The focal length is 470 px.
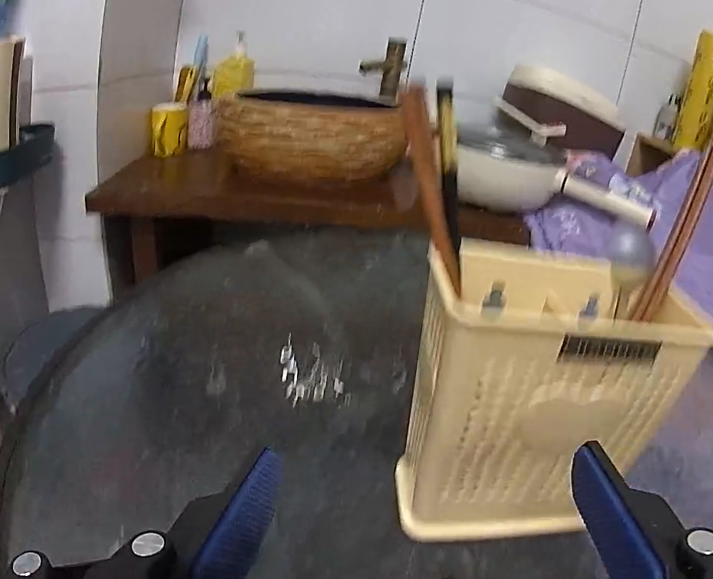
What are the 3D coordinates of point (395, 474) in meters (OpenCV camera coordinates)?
(0.023, 0.118, 0.284)

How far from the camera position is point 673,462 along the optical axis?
0.997 feet

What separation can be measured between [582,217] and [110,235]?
0.897 metres

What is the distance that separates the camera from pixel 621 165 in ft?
3.905

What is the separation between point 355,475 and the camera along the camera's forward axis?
0.288m

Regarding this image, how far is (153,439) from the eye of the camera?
0.965ft

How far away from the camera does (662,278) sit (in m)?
0.223

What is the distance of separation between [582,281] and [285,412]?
22.4cm

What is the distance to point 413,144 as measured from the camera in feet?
0.664

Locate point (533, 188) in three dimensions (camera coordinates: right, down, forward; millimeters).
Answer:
(303, -182, 765)

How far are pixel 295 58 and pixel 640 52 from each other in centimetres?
93.9

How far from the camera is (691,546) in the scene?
0.057 meters

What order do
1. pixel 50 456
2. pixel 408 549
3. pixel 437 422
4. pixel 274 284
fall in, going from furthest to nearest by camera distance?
pixel 274 284 → pixel 50 456 → pixel 408 549 → pixel 437 422

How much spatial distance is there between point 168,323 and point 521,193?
617 millimetres

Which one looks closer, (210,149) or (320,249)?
(320,249)

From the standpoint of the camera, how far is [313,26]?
1010 mm

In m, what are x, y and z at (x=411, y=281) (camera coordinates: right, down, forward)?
(0.064, -0.010, 0.550)

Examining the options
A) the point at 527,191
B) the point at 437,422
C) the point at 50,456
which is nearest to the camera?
the point at 437,422

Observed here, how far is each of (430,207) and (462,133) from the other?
0.660 meters

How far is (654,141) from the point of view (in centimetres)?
106.9

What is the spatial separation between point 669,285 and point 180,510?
319 millimetres

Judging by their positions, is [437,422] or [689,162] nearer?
[437,422]

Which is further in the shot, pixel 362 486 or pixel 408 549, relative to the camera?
pixel 362 486
